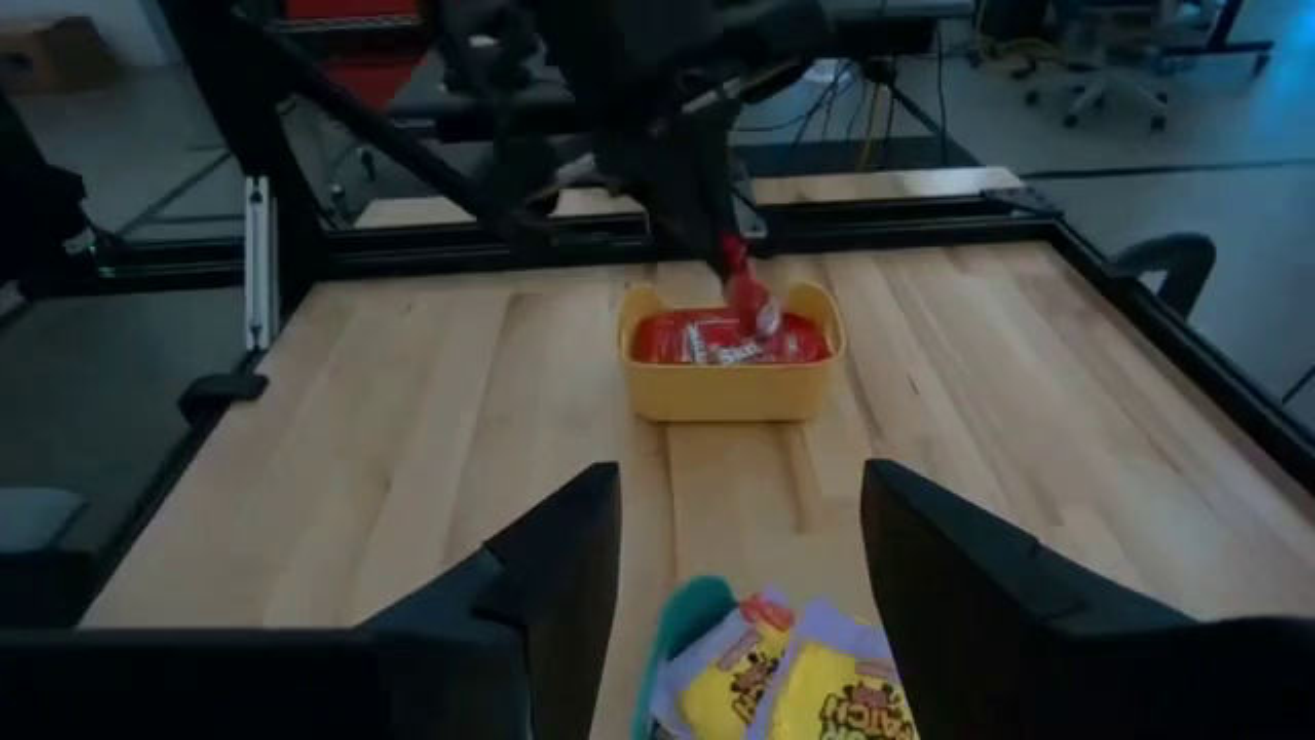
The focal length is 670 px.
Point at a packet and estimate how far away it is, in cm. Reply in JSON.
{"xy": [709, 687], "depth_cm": 27.6}
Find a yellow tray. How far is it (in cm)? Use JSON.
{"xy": [679, 391], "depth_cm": 44.5}
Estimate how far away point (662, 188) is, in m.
0.32
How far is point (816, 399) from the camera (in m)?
0.45
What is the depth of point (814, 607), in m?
0.29
